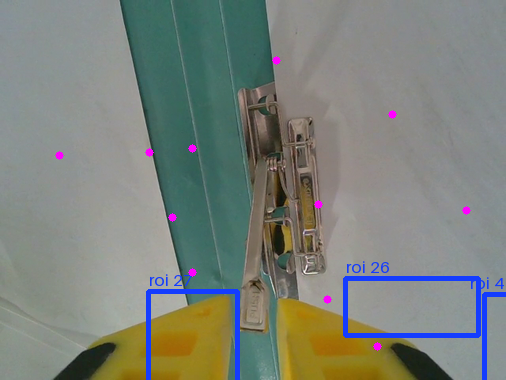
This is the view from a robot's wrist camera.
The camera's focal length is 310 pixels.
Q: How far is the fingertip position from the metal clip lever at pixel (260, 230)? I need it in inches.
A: 1.1
